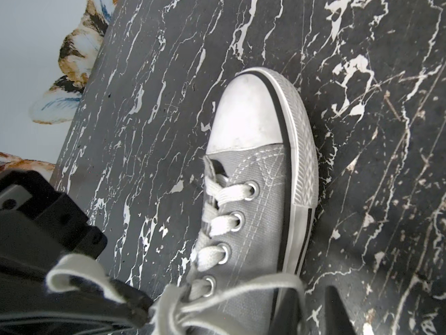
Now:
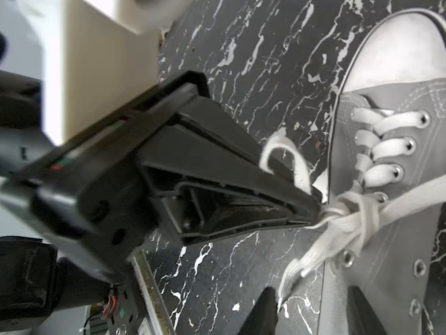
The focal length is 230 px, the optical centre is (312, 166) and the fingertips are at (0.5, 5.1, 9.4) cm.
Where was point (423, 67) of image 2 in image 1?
[251, 134]
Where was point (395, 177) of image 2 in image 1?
[223, 258]
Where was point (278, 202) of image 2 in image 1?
[83, 319]
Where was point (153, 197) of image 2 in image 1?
out of view
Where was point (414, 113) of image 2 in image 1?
[240, 186]
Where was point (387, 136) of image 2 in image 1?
[220, 210]
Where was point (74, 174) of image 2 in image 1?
out of view
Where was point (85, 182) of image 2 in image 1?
out of view
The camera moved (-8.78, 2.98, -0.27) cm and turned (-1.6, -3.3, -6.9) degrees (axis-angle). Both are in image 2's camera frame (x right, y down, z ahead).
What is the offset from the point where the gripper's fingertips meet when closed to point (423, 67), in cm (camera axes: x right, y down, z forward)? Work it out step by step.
Match in image 1: (251, 134)
Lens distortion: small
Without the rotation = (251, 134) rotated by (1.6, 3.3, 6.9) degrees = (269, 122)
Disparity in x = 269 - 423 = -154 px
Pixels from centre = 269 - 312 = -43 px
Depth = (focal length * move right - pixels from centre * move ahead) / disparity = (230 * (-8.78) - (-43) * (-0.27)) / (-154) = (-2019.4 - 11.61) / (-154) = -2031.01 / (-154) = 13.2 cm
Right of the camera ≈ 6.4 cm
Down from the camera ≈ -5.3 cm
From the fingertips = (right, down, depth) - fingertips = (6.4, -5.3, 13.2) - (0.5, 5.1, 9.4) = (5.9, -10.4, 3.8) cm
Between the fingers? no
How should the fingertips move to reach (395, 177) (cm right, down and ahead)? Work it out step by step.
Match in image 1: (223, 258)
Lens distortion: small
Without the rotation = (223, 258) rotated by (1.6, 3.3, 6.9) degrees = (229, 239)
Disparity in x = 229 - 395 = -166 px
Pixels from centre = 229 - 312 = -83 px
Depth = (focal length * move right - pixels from centre * move ahead) / disparity = (230 * (-8.78) - (-83) * (-0.27)) / (-166) = (-2019.4 - 22.41) / (-166) = -2041.81 / (-166) = 12.3 cm
Right of the camera = (x - centre x) * depth / focal length = (395 - 312) * 12.3 / 230 = 4.4 cm
Down from the camera = (y - centre y) * depth / focal length = (177 - 166) * 12.3 / 230 = 0.6 cm
From the fingertips = (right, down, depth) - fingertips = (4.4, 0.6, 12.3) - (0.5, 5.1, 9.4) = (3.9, -4.5, 2.9) cm
Between the fingers? no
